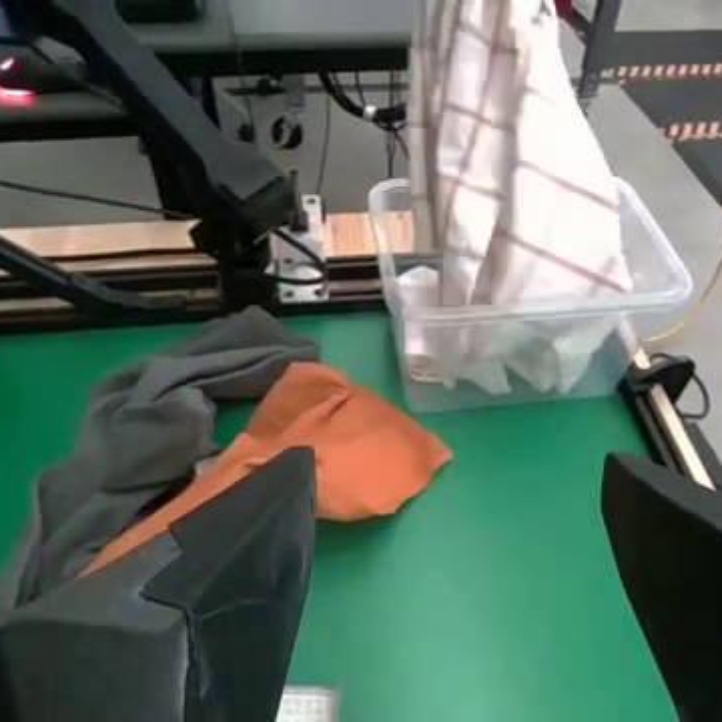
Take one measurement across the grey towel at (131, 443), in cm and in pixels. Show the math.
Actual size ≈ 30.0 cm
Endpoints: (10, 559), (267, 314)
Apparent size = √((267 − 10)² + (559 − 314)²) = 355 px
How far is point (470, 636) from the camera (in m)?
0.48
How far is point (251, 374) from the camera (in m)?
0.59
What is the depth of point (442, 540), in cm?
52.8
